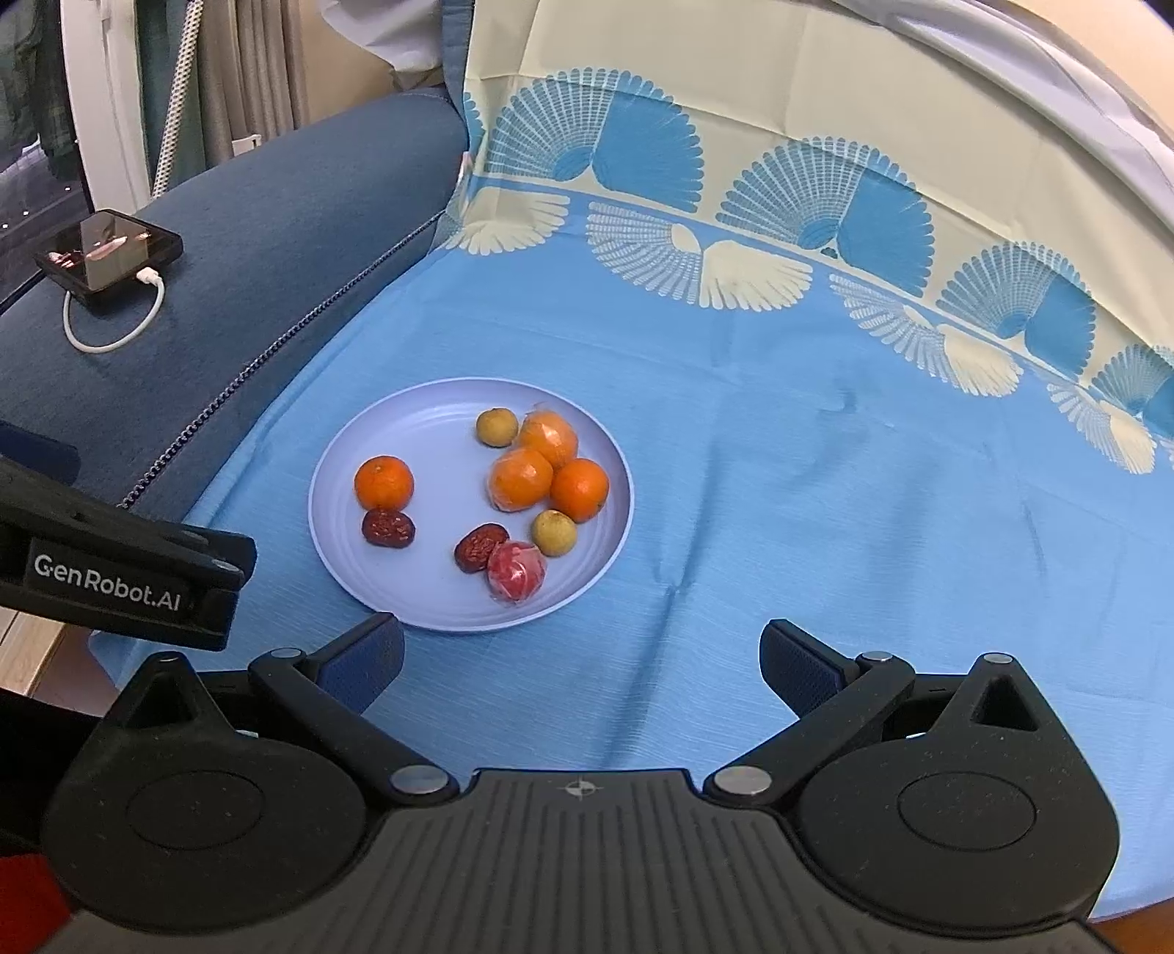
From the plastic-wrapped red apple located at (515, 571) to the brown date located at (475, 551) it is 0.03 m.
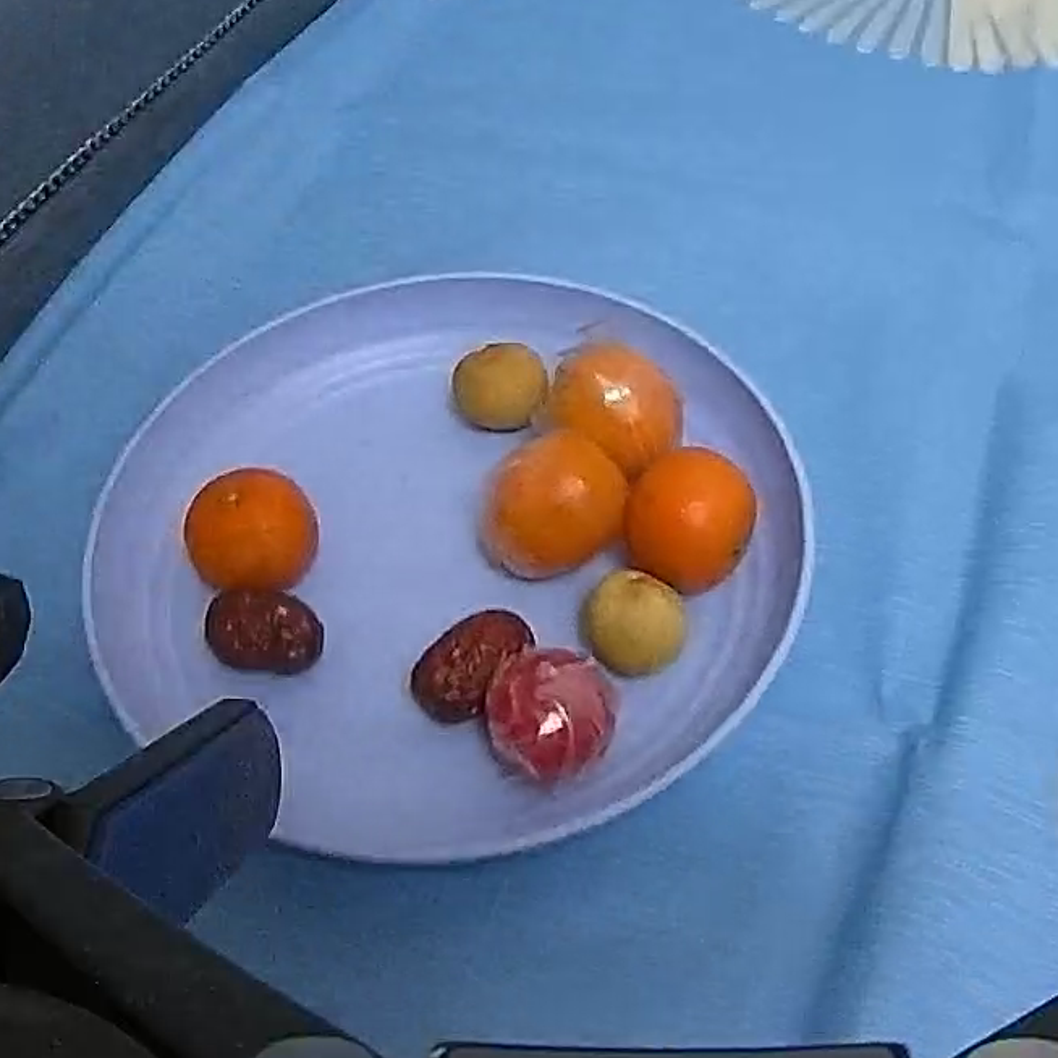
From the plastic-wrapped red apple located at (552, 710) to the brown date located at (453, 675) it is 0.03 m.
